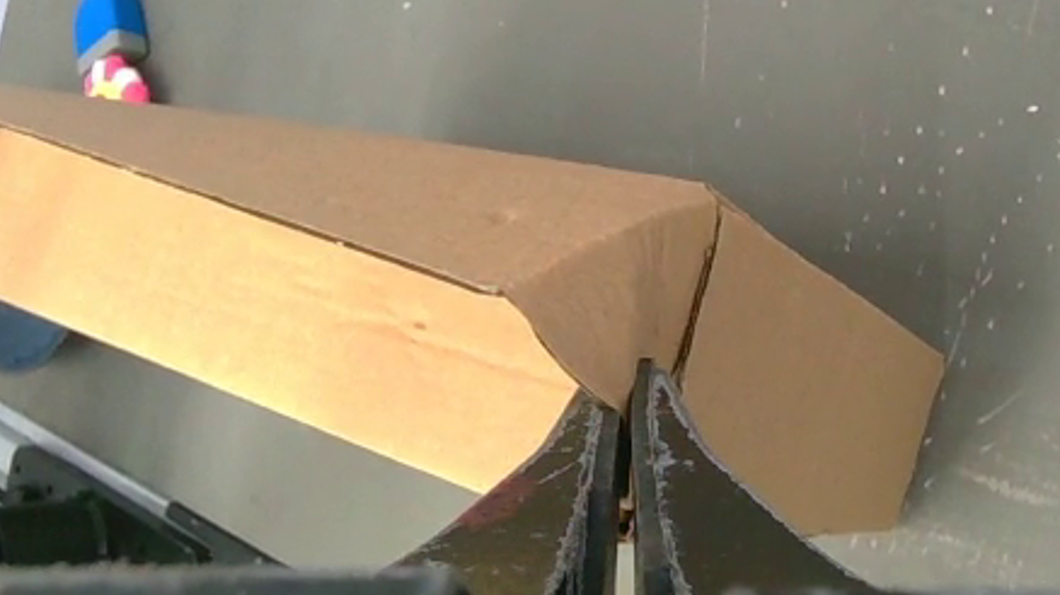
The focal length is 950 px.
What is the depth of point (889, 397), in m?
0.270
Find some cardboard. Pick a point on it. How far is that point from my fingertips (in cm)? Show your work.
Where the fingertips would meet: at (629, 388), depth: about 14.9 cm
Cardboard: at (415, 298), depth: about 19.3 cm
Forward = object depth - fingertip depth = 19.3 - 14.9 = 4.4 cm
Right of the fingertips: about -4.5 cm
Down from the fingertips: about -1.2 cm
Distance = sqrt(forward^2 + right^2 + down^2) = sqrt(4.4^2 + (-4.5)^2 + (-1.2)^2) = 6.4 cm
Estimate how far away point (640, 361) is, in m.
0.143
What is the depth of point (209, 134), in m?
0.206
